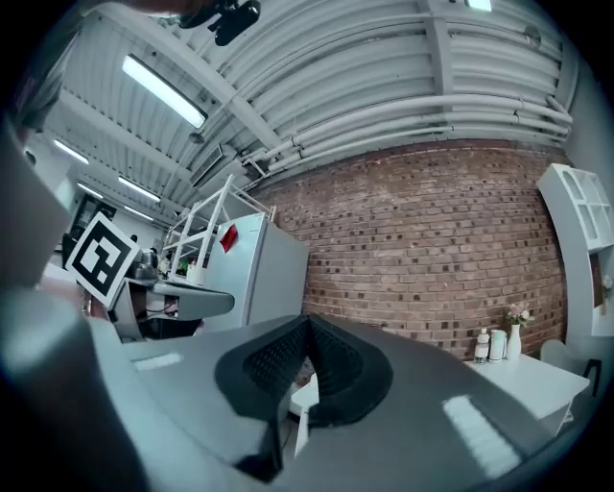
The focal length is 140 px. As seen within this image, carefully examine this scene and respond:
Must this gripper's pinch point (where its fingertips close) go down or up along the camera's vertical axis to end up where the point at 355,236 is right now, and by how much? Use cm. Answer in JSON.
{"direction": "up", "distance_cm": 9.9}

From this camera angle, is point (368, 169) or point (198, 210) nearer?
point (368, 169)

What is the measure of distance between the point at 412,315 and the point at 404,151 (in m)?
1.382

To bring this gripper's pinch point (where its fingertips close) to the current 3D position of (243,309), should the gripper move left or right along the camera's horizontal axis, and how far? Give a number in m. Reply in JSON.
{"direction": "left", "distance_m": 0.293}

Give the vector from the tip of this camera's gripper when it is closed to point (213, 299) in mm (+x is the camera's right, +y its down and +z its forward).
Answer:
(-95, 7, 26)

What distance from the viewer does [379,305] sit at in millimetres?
834

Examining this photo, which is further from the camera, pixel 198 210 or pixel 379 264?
pixel 198 210

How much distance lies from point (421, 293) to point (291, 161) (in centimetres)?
169.3

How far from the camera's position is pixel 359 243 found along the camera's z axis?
1.048m

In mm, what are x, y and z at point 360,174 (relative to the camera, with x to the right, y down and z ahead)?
(483, -647, 1256)

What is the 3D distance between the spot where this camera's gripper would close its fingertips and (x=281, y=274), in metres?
0.780

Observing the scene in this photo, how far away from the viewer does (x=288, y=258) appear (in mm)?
925

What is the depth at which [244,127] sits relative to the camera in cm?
147.6

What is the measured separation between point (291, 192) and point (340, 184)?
61.8cm

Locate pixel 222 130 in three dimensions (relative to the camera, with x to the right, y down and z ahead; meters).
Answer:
(-1.181, -1.528, 1.497)

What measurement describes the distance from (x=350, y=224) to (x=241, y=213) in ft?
3.837

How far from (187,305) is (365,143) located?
61.66 inches

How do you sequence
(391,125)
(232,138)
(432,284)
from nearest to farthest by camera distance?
(432,284) < (391,125) < (232,138)

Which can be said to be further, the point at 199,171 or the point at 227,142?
the point at 199,171

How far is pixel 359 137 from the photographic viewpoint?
112.5cm

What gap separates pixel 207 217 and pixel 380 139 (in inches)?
83.91

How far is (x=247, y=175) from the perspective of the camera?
1884 mm

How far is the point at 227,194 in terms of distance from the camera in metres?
1.153

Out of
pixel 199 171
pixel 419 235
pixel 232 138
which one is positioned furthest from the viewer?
pixel 199 171

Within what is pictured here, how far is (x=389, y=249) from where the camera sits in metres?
0.919

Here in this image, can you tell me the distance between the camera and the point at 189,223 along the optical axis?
154.3 centimetres

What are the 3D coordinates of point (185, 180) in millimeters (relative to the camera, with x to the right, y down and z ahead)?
(-2485, -1261, 2261)
